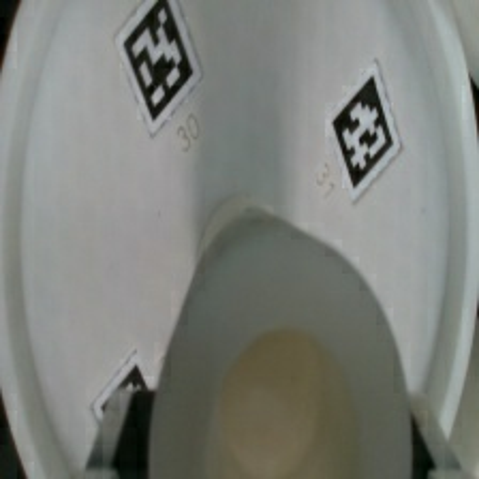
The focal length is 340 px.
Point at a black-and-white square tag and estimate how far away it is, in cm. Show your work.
Pixel: (161, 63)
Edges: (129, 74), (193, 52)
Span in pixels = sqrt((193 - 129)^2 + (74 - 52)^2) = 68 px
True span: about 2.6 cm
Distance from the camera = focal length * true span / span in pixels = 340 * 2.6 / 68 = 13.0 cm
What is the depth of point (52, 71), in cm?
13.2
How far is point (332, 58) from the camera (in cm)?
14.2
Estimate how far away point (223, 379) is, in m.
0.071
